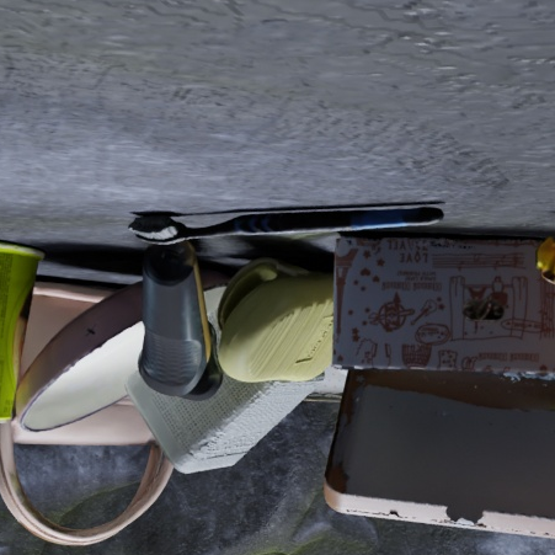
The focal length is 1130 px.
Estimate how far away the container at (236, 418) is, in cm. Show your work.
Edge pixels: (127, 385), (317, 388)
Real span parallel to the image plane ~ 14.7 cm
Apparent span = sqrt((317 - 127)**2 + (388 - 385)**2) = 190 px
Depth = focal length * real span / apparent span = 1130 * 14.7 / 190 = 87.4 cm
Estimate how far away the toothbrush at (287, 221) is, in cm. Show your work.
Edge pixels: (130, 229), (442, 217)
Real span parallel to the image plane ~ 16.1 cm
Apparent span = sqrt((442 - 130)**2 + (229 - 217)**2) = 312 px
Depth = focal length * real span / apparent span = 1130 * 16.1 / 312 = 58.3 cm
